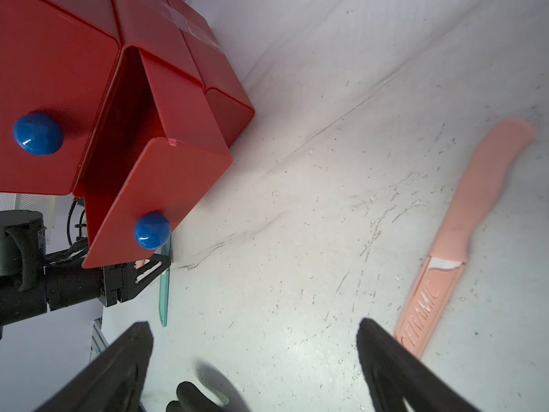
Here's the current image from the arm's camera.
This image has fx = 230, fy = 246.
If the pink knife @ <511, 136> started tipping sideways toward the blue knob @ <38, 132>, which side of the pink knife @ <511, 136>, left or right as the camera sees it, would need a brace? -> left
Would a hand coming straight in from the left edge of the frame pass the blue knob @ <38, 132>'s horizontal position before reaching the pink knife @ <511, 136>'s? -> yes
